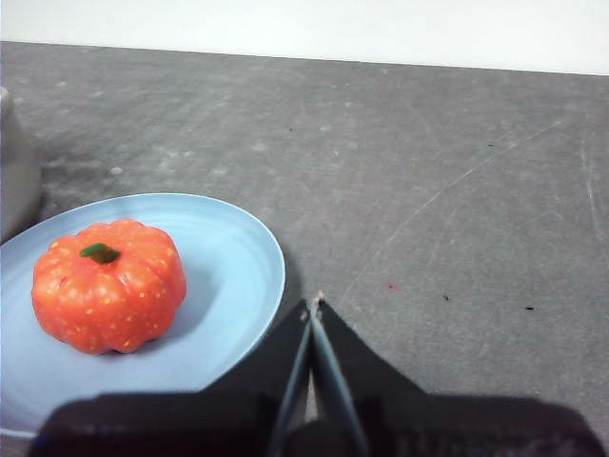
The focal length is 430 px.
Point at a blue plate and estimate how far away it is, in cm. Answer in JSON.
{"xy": [231, 256], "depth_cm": 31.8}
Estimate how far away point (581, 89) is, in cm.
61.6
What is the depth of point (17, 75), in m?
0.66
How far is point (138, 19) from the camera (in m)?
0.76
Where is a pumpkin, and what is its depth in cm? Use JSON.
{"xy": [108, 290], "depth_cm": 22.3}
